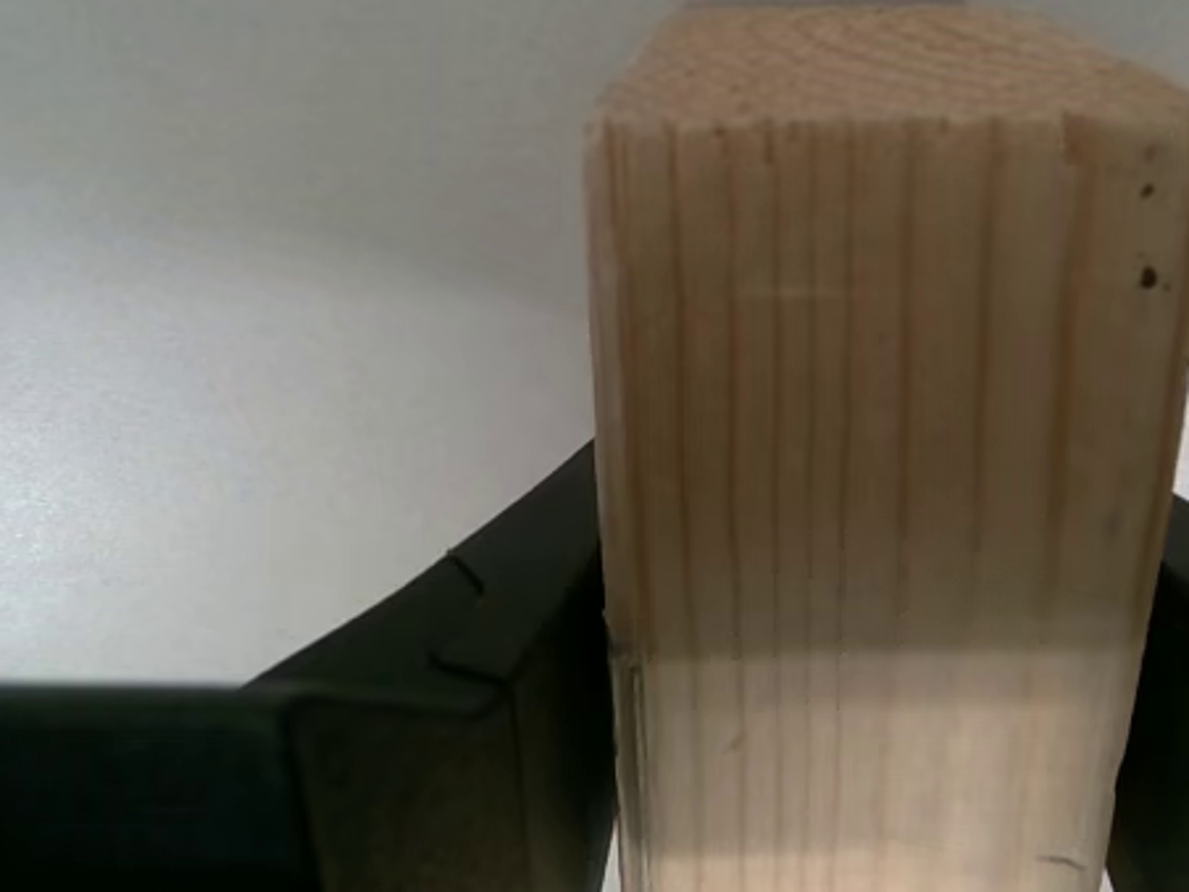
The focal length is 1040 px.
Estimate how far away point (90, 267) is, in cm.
11.9
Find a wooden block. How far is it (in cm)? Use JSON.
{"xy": [900, 240], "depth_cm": 5.6}
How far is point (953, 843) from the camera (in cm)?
7.3
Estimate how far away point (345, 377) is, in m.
0.124
